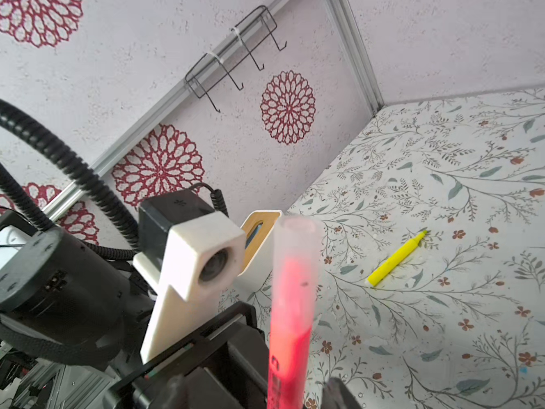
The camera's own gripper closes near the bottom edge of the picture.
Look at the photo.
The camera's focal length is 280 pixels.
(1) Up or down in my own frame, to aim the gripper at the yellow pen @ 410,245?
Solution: Down.
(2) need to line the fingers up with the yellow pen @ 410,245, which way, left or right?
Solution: Right.
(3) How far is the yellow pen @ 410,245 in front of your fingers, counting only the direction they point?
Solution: Roughly 12.4 inches.
